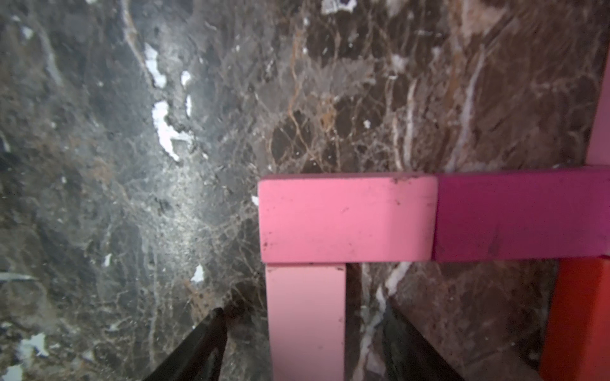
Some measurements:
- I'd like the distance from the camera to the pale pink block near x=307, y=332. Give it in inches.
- 3.2 inches.
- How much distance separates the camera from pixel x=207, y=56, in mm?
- 79 millimeters.
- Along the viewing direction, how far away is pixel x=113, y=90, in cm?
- 8.1 centimeters.
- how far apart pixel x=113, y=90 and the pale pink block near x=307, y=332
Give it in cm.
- 11.3 centimeters.
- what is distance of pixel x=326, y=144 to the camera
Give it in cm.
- 8.3 centimeters.
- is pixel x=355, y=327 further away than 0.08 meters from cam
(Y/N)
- Y.
